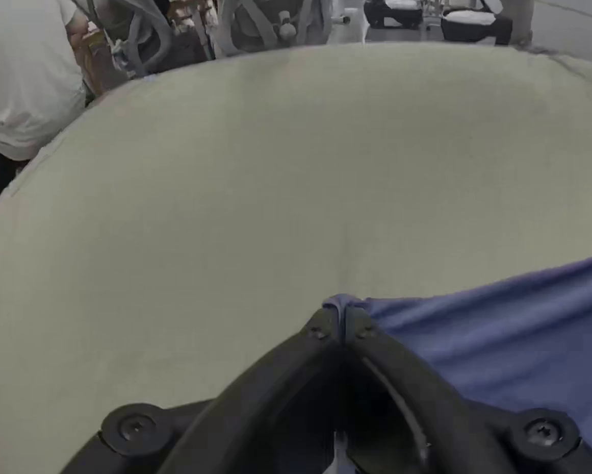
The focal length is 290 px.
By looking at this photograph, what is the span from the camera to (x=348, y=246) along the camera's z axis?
0.259 metres

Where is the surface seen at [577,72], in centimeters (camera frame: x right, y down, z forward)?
(79.0, -43.5, 45.1)

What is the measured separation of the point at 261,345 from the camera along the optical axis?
0.216 meters

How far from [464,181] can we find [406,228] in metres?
0.101

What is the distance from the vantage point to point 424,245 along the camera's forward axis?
9.54 inches

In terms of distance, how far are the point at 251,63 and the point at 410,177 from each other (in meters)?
0.630

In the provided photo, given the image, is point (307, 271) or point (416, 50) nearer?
point (307, 271)

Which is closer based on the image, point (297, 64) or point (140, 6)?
point (297, 64)

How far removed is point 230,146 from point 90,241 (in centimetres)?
24.0

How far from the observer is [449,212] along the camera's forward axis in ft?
0.851

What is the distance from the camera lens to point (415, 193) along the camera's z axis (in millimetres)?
285

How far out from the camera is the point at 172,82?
0.721 metres

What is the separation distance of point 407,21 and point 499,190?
3.454m

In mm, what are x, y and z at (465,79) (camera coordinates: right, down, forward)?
(342, -315, 458)

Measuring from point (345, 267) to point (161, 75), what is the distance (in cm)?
94.7

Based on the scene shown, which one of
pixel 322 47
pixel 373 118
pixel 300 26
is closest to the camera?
pixel 373 118

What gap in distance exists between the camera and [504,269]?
207 millimetres

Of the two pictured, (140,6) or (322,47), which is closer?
(322,47)

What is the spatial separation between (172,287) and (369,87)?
0.463 m

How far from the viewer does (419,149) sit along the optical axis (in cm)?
33.1

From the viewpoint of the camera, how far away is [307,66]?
603 mm

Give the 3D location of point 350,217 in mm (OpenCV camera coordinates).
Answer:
(53, -19, 281)

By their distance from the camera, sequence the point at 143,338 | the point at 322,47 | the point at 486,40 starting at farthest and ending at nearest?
1. the point at 486,40
2. the point at 322,47
3. the point at 143,338
